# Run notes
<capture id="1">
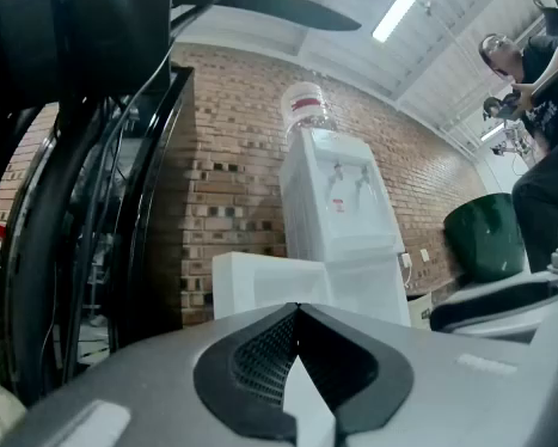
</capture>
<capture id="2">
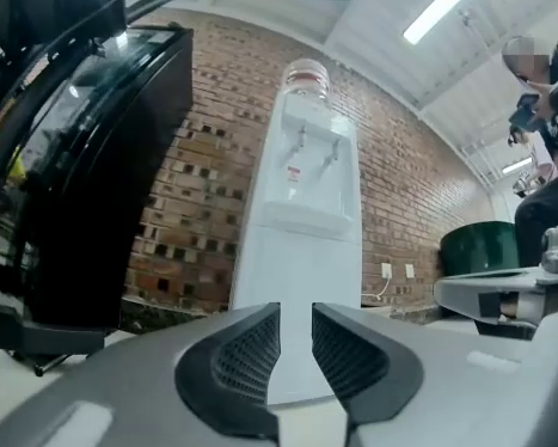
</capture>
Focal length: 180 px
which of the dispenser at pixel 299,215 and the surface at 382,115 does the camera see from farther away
the surface at 382,115
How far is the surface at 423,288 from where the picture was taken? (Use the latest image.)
1.043m
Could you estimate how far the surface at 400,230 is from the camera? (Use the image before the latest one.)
1.084m
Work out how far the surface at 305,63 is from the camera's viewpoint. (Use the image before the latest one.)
1.578m
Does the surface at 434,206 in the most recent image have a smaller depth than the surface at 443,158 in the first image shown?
yes
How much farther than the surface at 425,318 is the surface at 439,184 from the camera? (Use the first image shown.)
1.138m
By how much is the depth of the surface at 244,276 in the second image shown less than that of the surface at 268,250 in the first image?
0.428m
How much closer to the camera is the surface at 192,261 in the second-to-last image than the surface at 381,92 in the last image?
0.932m
